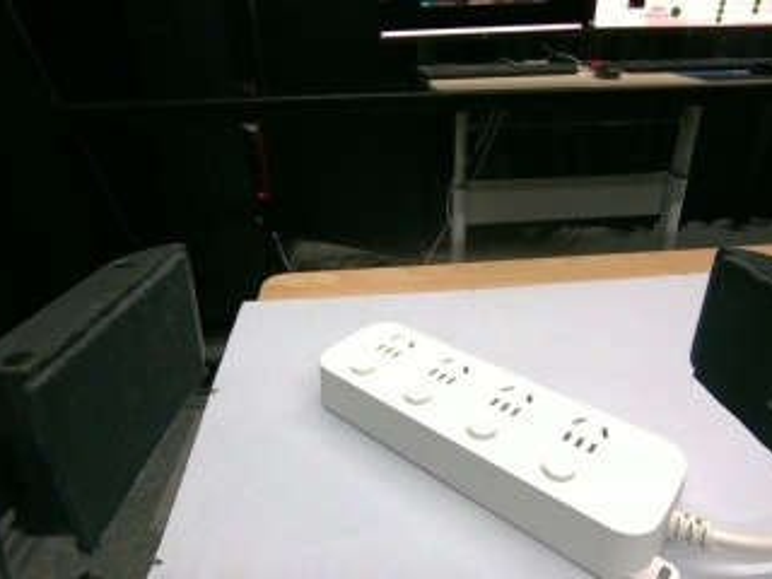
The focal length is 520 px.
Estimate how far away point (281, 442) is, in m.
0.297
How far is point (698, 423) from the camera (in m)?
0.303
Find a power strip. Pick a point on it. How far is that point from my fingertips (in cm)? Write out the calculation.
Where the fingertips would meet: pixel (455, 319), depth ≈ 11.2 cm
Power strip: pixel (568, 471), depth ≈ 22.9 cm
Forward = object depth - fingertip depth = 22.9 - 11.2 = 11.7 cm
Right of the fingertips ≈ 6.1 cm
Down from the fingertips ≈ 7.4 cm
Distance = √(forward² + right² + down²) = √(11.7² + 6.1² + 7.4²) = 15.1 cm
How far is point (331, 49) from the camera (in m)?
1.937
